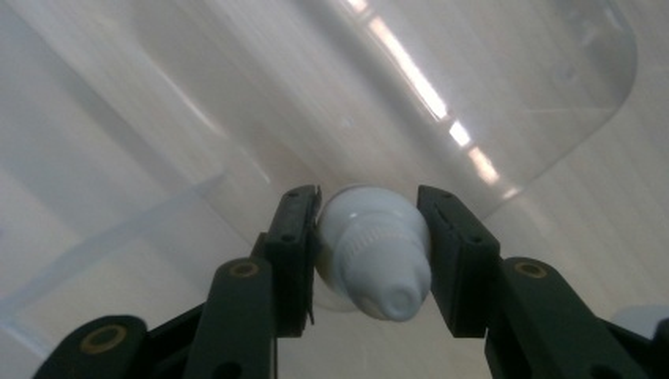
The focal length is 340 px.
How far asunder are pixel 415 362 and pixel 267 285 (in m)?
0.145

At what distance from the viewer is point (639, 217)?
157 millimetres

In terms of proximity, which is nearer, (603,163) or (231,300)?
(231,300)

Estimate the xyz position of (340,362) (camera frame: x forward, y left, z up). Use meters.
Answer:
(0.178, -0.003, -0.090)

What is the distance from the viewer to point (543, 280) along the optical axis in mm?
65

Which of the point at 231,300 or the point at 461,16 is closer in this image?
the point at 231,300

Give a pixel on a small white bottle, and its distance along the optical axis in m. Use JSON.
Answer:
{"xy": [373, 253], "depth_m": 0.074}

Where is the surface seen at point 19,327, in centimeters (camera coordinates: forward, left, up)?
(17.1, 15.7, -6.9)

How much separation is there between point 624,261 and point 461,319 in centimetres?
14.0

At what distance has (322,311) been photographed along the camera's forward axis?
17.0cm

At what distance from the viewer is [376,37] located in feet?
0.448

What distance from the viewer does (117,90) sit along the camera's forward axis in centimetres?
14.2

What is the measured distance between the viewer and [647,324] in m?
0.171

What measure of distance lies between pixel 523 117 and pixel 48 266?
8.96 inches

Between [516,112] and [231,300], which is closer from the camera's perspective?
[231,300]

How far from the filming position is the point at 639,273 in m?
0.165

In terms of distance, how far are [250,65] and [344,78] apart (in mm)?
39

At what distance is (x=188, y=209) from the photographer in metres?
0.155
